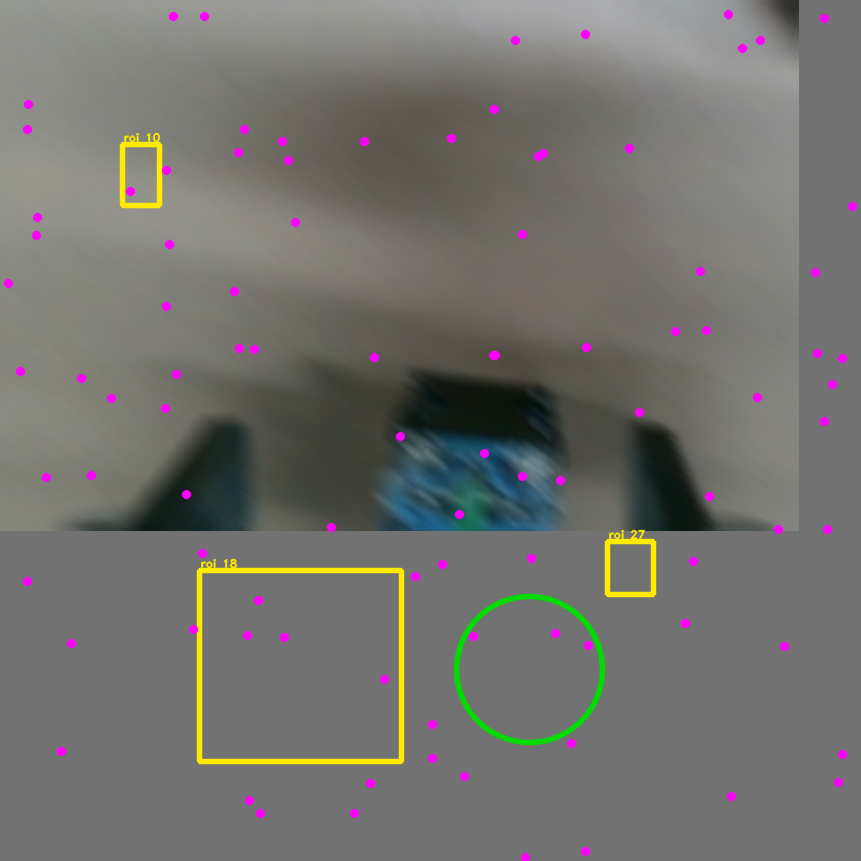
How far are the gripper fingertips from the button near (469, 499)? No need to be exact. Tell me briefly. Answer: About 1cm straight-line.
